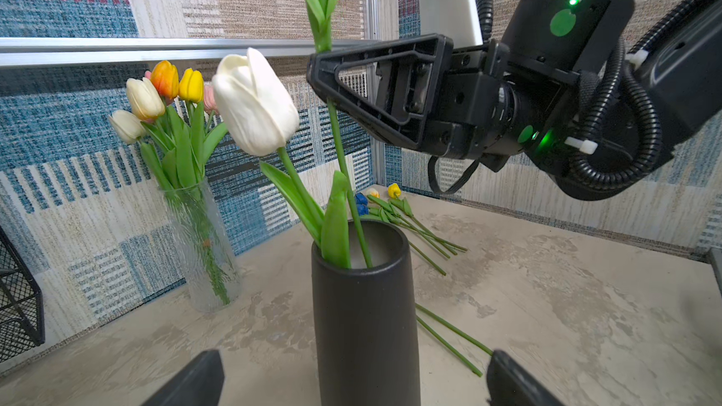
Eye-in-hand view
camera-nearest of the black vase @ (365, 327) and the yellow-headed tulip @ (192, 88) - the black vase
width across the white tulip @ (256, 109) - 31 millimeters
